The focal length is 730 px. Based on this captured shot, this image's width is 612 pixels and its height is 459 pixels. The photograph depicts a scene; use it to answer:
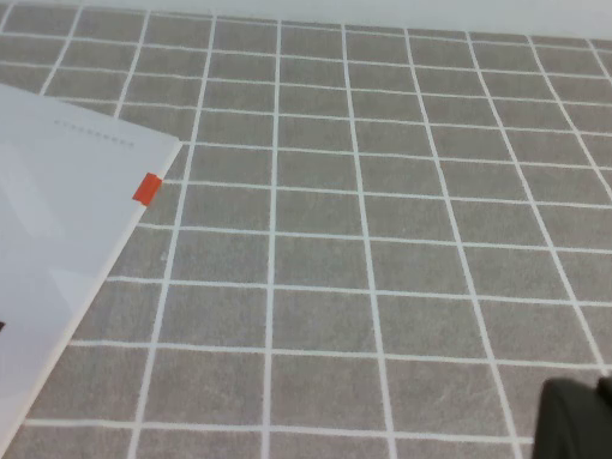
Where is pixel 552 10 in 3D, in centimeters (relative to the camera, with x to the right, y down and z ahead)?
(18.9, -16.8, 56.5)

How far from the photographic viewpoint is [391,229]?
37.9 centimetres

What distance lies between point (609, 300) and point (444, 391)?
10.8 centimetres

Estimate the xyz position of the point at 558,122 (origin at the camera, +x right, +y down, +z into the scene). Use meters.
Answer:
(0.165, -0.070, 0.480)

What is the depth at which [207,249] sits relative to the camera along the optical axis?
1.160 ft

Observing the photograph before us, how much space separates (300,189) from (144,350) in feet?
0.448

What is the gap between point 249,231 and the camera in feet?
1.205

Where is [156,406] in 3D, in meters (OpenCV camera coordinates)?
(-0.058, 0.069, 0.281)

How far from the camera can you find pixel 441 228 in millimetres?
384

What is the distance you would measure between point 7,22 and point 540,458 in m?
0.505

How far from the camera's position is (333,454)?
0.272m

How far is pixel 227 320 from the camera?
31.9cm

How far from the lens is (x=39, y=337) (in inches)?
11.84

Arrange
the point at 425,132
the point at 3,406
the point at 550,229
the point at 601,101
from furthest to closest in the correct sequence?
1. the point at 601,101
2. the point at 425,132
3. the point at 550,229
4. the point at 3,406

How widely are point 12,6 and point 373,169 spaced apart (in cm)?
30.8

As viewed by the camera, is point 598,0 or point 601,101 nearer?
point 601,101

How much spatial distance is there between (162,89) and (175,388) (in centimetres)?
23.9

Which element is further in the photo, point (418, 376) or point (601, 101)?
point (601, 101)

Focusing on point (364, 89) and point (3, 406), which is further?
point (364, 89)

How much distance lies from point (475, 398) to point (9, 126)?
0.969ft

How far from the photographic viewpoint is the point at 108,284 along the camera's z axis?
1.081 feet

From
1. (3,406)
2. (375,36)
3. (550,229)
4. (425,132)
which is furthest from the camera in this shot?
(375,36)

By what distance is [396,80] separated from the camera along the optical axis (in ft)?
1.655
